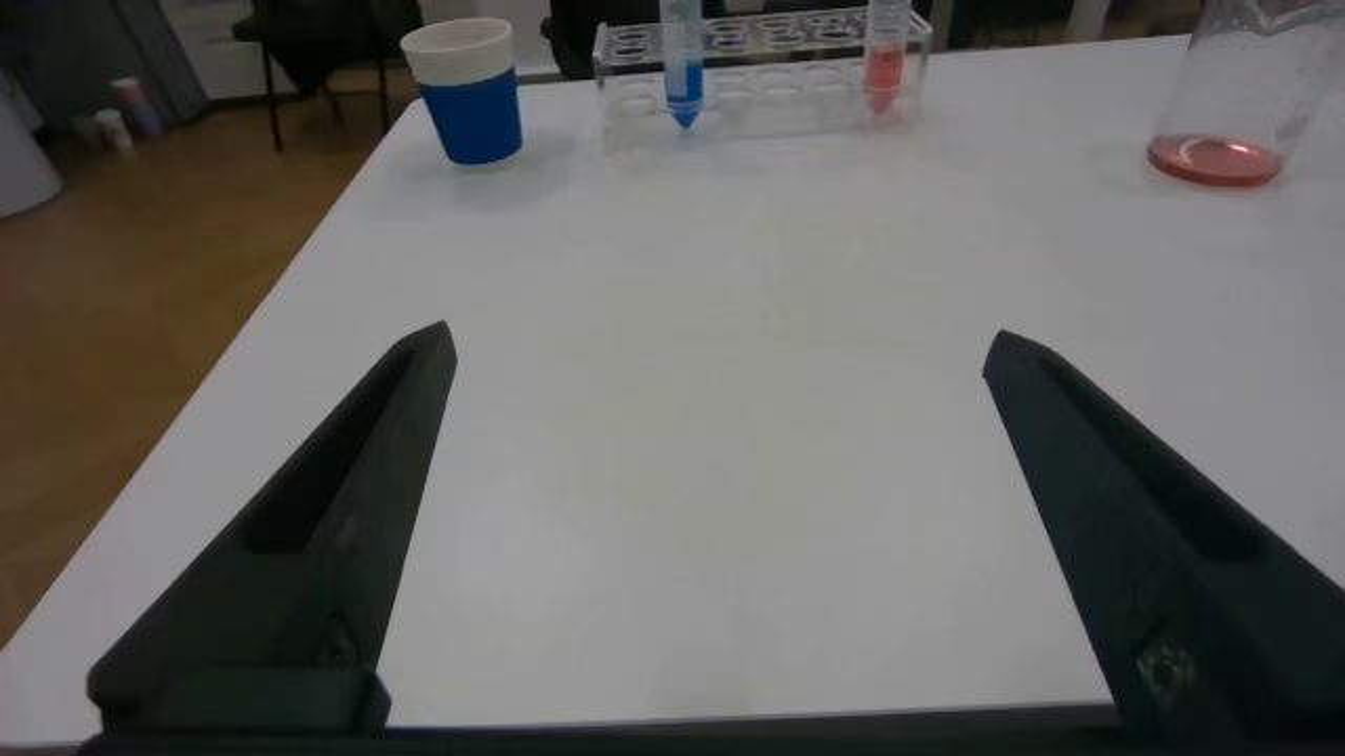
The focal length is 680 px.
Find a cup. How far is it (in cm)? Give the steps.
Location: (459, 51)
Edges: (423, 96), (515, 87)
Size in pixels = √((515 − 423)² + (96 − 87)²) = 92 px
Physical size ≈ 6.4 cm
Distance = focal length × physical size / size in pixels = 680 × 6.4 / 92 = 47.3 cm
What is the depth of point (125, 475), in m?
1.292
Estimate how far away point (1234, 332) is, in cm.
32.4
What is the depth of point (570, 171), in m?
0.499
